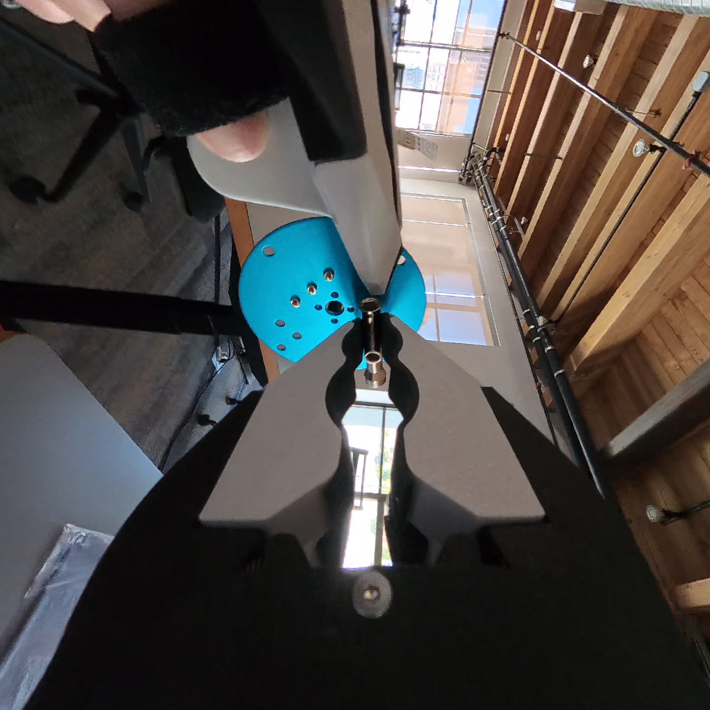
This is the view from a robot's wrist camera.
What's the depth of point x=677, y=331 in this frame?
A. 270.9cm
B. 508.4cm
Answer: A
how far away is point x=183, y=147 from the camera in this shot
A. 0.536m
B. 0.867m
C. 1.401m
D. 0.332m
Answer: B
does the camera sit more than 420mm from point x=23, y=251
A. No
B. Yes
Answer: B
